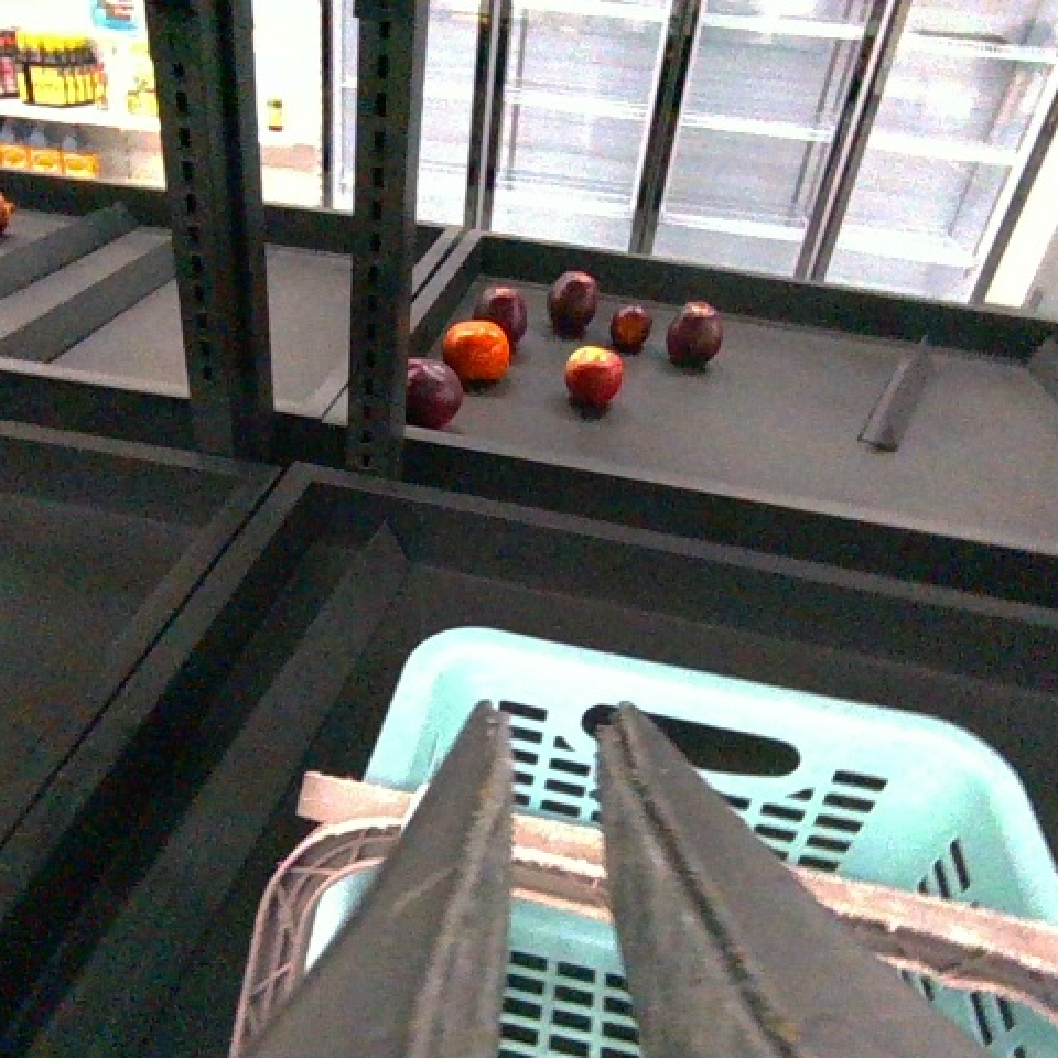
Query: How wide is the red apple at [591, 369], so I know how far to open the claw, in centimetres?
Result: 7.5cm
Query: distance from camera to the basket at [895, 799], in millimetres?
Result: 436mm
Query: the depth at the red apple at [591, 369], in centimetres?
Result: 113.4cm
